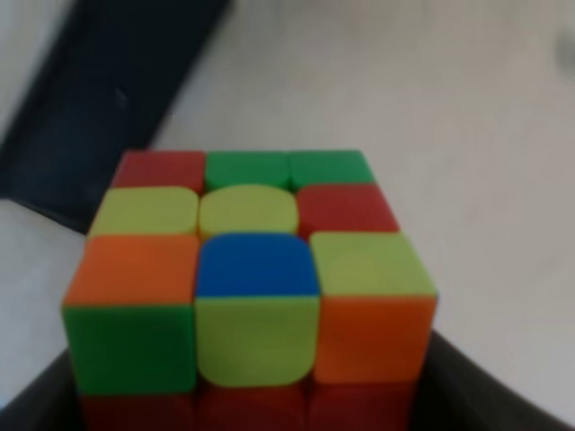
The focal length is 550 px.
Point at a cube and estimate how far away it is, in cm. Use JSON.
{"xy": [378, 291], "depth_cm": 8.5}
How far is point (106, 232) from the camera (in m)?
0.093
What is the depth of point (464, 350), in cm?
32.6
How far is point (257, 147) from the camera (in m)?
0.318
